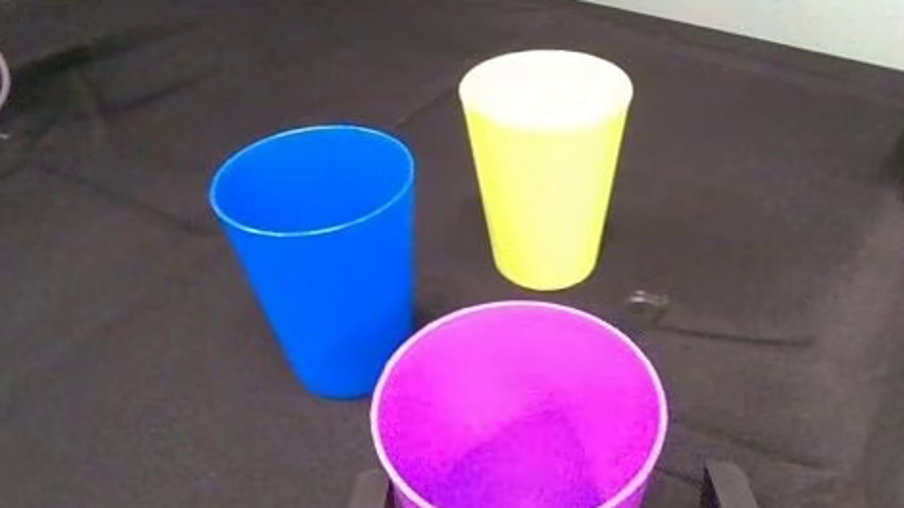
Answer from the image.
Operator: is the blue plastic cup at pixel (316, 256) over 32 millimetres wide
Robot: yes
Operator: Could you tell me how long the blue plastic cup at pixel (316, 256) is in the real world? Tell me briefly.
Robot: About 94 millimetres.
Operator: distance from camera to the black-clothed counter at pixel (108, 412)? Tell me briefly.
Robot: That's 271 millimetres.
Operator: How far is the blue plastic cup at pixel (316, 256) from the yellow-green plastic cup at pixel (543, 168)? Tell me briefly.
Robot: My estimate is 90 millimetres.
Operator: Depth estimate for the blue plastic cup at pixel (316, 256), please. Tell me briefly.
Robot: Its depth is about 219 millimetres.
